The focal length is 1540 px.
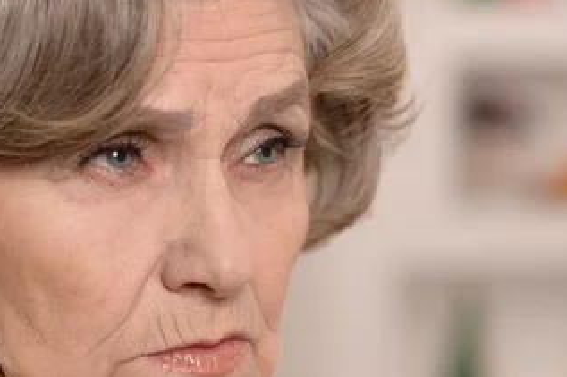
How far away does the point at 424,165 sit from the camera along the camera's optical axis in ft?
12.9

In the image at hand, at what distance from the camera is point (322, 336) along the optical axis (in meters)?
3.85

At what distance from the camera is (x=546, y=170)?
165 inches

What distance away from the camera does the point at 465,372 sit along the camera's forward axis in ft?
13.2

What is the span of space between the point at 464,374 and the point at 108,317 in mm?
2915

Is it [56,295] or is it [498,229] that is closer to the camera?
[56,295]

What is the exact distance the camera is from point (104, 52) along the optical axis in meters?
1.12

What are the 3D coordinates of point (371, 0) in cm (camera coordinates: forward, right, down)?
(141, 8, -17)

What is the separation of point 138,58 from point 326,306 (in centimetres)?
277

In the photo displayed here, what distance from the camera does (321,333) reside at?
152 inches

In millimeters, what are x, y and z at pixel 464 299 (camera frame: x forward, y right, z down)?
(4123, 483, 297)

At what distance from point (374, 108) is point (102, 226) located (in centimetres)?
39

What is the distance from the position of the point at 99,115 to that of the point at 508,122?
3.09m

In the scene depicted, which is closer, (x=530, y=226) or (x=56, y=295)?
(x=56, y=295)

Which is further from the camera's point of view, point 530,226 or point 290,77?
point 530,226

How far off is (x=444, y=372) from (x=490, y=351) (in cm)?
15

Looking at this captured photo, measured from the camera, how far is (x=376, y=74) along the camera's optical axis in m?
1.43

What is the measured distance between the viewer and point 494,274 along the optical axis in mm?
4093

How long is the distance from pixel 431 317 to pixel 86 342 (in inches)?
119

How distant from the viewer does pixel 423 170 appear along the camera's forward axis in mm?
3933

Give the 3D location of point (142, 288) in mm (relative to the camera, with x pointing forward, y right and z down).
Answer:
(1189, -110, 78)
